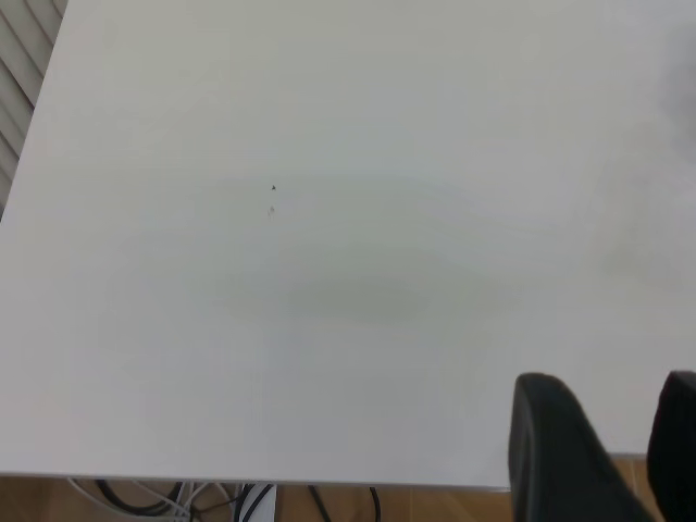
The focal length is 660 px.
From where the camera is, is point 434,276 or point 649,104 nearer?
point 434,276

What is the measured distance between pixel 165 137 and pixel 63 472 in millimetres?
282

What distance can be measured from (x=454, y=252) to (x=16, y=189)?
14.38 inches

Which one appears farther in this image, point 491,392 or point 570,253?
point 570,253

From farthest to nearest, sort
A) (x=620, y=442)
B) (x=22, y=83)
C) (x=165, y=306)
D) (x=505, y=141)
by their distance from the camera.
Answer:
(x=22, y=83) → (x=505, y=141) → (x=165, y=306) → (x=620, y=442)

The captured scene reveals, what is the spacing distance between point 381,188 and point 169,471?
27.1 cm

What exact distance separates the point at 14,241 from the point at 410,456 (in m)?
0.355

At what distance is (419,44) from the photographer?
618 mm

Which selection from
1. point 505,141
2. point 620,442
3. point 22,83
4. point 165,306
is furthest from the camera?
point 22,83

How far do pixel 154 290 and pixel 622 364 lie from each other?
35.4 centimetres

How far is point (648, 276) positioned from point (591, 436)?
1.493 ft

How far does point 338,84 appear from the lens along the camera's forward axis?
601mm

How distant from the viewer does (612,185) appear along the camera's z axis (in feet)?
1.802

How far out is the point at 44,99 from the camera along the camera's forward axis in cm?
60.1

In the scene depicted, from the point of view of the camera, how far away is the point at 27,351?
500 mm

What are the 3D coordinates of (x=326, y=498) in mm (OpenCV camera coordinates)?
(-60, 483, 1405)

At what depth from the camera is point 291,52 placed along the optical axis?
0.617 meters

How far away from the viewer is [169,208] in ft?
1.803

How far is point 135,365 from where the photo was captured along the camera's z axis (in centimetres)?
49.3

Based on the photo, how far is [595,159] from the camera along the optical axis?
0.560m

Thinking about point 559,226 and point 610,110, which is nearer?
point 559,226

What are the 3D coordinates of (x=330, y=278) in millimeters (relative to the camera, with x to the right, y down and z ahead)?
(-20, 8, 519)

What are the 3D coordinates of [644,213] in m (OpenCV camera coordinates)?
(0.231, -0.044, 0.537)
